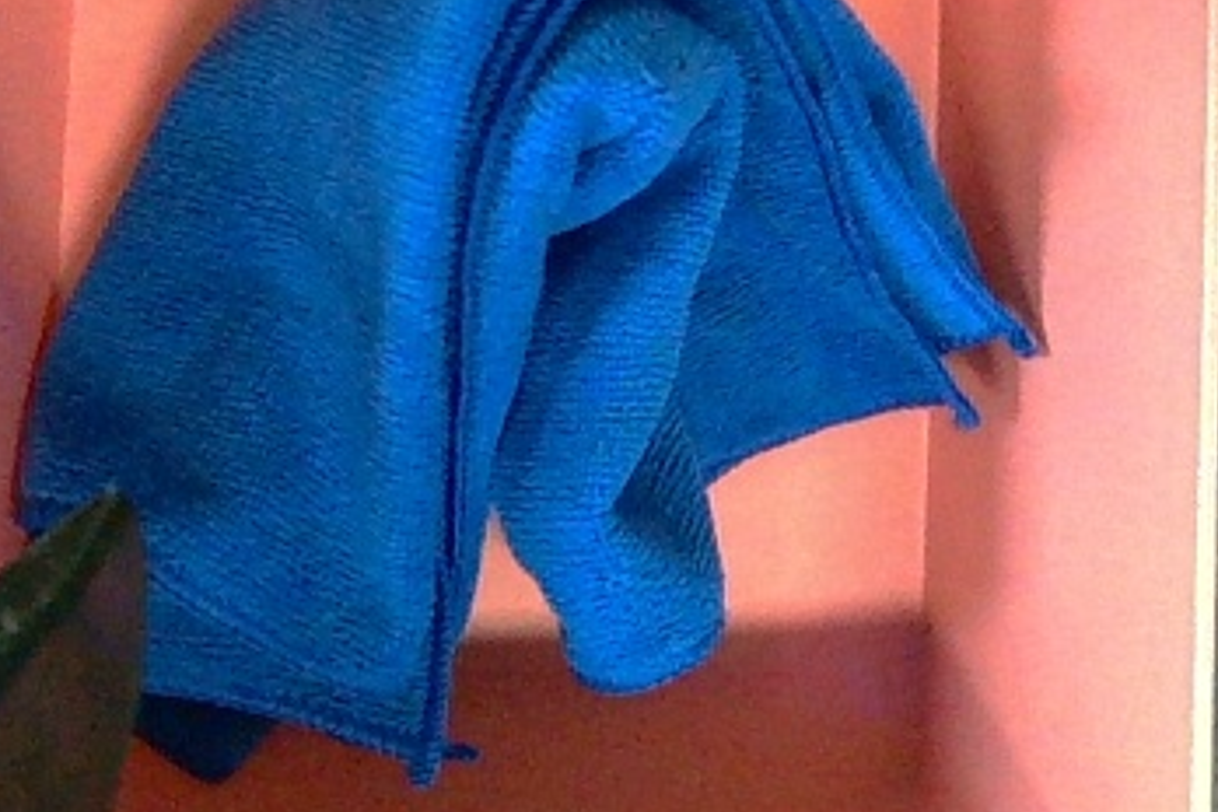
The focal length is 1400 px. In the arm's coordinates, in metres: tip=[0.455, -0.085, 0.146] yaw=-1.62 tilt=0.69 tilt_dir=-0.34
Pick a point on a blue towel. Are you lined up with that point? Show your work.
Blue towel: pixel (498, 281)
Spot straight below the gripper: (392, 456)
Error right in the picture ≈ 0.018 m
Error up in the picture ≈ 0.034 m
Picture right, in the arm's axes = (cos(yaw), sin(yaw)) = (cos(-1.62), sin(-1.62)) = (-0.049, -0.999)
Picture up, in the arm's axes = (-sin(yaw), cos(yaw)) = (0.999, -0.049)
Move = error right × picture right + error up × picture up = 0.018 × (-0.049, -0.999) + 0.034 × (0.999, -0.049) = (0.033, -0.020) m
New position = tip + move = (0.455, -0.085) + (0.033, -0.020) = (0.488, -0.105) m
Length of the move = √(0.033² + (-0.020)²) = 0.039 m
Lined up (within 0.02 m)? 0.039 ≥ 0.02, so no
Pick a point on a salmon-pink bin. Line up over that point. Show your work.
Salmon-pink bin: pixel (1093, 246)
Spot straight below the gripper: (392, 456)
Error right in the picture ≈ 0.156 m
Error up in the picture ≈ 0.049 m
Picture right, in the arm's axes = (cos(yaw), sin(yaw)) = (cos(-1.62), sin(-1.62)) = (-0.049, -0.999)
Picture up, in the arm's axes = (-sin(yaw), cos(yaw)) = (0.999, -0.049)
Move = error right × picture right + error up × picture up = 0.156 × (-0.049, -0.999) + 0.049 × (0.999, -0.049) = (0.041, -0.158) m
New position = tip + move = (0.455, -0.085) + (0.041, -0.158) = (0.496, -0.243) m
Length of the move = √(0.041² + (-0.158)²) = 0.163 m
Lined up to begin with (within 0.02 m)? 0.163 ≥ 0.02, so no
